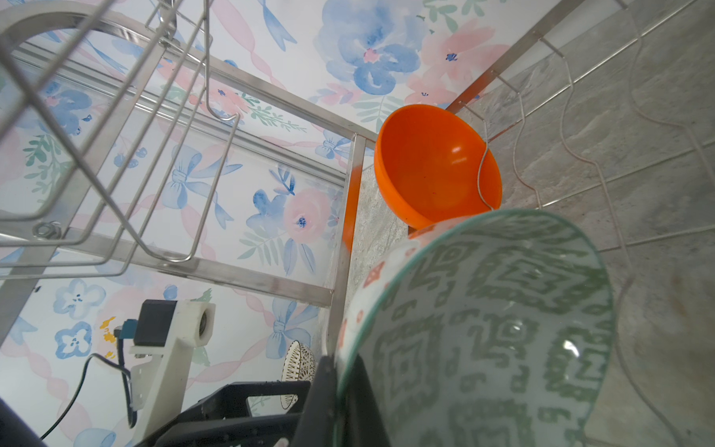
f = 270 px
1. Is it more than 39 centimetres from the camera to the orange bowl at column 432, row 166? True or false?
False
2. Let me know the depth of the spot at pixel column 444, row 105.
Its depth is about 40.0 centimetres.
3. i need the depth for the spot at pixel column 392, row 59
Close to 34.7 centimetres.
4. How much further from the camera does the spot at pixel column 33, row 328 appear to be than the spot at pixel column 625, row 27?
The spot at pixel column 33, row 328 sits 22.3 centimetres further back.
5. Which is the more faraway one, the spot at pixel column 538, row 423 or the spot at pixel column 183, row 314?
the spot at pixel column 183, row 314
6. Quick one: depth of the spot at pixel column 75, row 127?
I'd say 50.6 centimetres.
